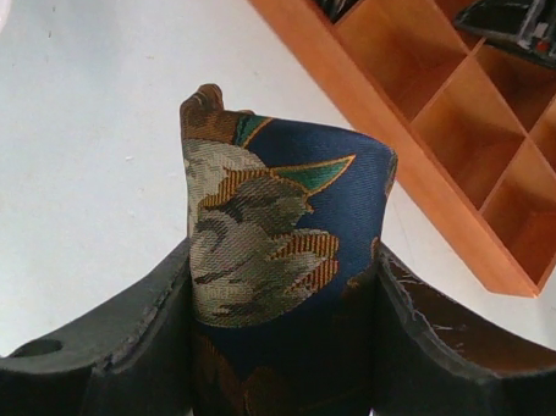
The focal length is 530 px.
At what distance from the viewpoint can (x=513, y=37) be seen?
0.349 metres

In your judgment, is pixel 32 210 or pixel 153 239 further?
pixel 153 239

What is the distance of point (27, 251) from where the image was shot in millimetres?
291

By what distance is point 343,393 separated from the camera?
10.8cm

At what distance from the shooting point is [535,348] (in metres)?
0.071

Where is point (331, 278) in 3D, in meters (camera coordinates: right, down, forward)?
(0.010, 0.014, 0.102)

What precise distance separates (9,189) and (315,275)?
0.796 ft

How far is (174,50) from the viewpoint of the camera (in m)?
0.330

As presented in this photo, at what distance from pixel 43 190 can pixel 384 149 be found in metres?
0.241

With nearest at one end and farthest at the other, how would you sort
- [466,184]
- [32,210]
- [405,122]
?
[32,210], [405,122], [466,184]

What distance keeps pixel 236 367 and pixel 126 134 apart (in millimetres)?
240

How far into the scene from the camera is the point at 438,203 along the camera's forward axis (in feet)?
1.280

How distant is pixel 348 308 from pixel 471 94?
342 mm

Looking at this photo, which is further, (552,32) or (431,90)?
(431,90)

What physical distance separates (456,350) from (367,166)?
0.043m

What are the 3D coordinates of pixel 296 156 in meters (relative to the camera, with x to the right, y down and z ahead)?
(0.003, -0.010, 0.097)

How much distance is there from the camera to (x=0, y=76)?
11.29 inches

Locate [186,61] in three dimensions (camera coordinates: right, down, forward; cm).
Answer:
(-5.8, -9.4, 33.3)

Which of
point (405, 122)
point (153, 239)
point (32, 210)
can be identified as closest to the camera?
point (32, 210)

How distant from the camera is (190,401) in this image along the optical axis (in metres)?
0.113

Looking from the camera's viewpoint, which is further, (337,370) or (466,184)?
(466,184)

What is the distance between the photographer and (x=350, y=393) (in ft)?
0.357

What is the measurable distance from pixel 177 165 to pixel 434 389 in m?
0.273
